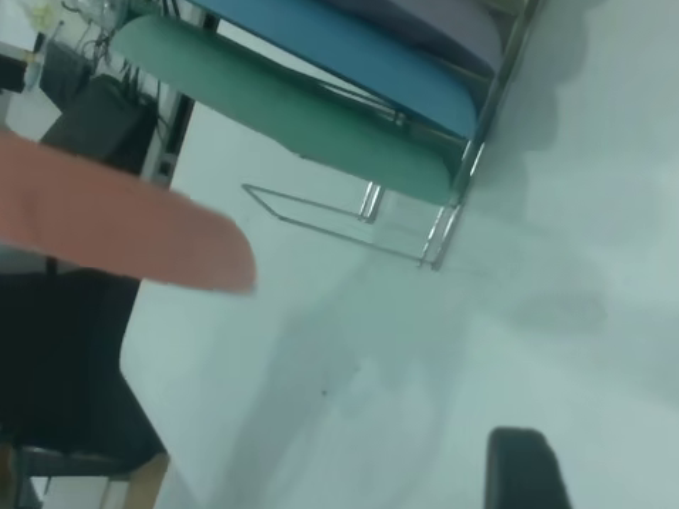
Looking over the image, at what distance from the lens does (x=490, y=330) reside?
460 millimetres

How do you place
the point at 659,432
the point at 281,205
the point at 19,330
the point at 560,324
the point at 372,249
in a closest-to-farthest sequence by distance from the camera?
the point at 659,432
the point at 560,324
the point at 372,249
the point at 281,205
the point at 19,330

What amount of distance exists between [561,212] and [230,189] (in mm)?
429

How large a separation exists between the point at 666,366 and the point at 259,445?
1.197ft

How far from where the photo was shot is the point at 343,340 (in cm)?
58.4

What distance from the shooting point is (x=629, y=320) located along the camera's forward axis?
1.261 ft

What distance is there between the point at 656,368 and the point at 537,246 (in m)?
0.099

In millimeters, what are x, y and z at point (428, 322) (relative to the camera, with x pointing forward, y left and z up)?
(507, -52, -40)

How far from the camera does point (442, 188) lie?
49.7 centimetres

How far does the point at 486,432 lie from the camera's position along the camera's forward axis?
0.446 metres

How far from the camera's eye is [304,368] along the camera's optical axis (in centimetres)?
61.9

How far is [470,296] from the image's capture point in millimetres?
480

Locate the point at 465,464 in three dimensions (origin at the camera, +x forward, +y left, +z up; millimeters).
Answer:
(455, -66, -111)

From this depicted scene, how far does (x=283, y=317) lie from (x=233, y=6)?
0.339 m

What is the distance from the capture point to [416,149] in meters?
0.484

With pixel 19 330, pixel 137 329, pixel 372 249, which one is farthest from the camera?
pixel 19 330

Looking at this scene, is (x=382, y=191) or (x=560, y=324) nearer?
(x=560, y=324)

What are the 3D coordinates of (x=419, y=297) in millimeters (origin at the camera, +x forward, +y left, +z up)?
(521, -49, -26)

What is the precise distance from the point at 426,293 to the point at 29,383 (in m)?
1.481

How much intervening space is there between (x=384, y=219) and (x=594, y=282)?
0.191 meters

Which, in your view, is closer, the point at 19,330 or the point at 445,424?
the point at 445,424

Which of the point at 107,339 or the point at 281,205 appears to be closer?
the point at 281,205

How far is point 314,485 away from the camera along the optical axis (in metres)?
0.575
